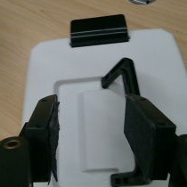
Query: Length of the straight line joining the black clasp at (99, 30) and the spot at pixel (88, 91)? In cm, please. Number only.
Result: 7.3
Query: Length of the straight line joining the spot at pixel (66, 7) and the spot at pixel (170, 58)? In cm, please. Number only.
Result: 17.5
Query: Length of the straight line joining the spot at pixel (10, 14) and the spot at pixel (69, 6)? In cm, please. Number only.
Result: 9.7
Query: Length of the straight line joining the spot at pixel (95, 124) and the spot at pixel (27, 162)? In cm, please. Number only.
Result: 14.0
